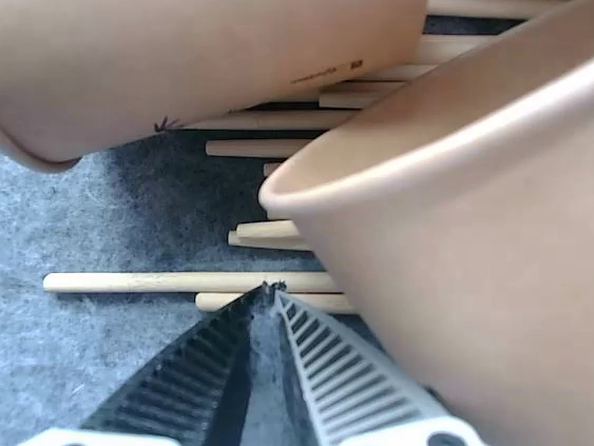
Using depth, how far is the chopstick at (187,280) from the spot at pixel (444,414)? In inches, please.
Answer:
3 inches
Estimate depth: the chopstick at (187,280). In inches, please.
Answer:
5 inches
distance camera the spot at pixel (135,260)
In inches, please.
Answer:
5 inches
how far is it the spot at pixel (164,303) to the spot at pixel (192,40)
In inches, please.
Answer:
3 inches
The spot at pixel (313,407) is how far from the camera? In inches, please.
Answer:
3 inches
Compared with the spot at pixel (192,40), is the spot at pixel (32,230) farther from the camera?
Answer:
Yes
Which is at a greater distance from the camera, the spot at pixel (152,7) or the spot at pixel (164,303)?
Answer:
The spot at pixel (164,303)
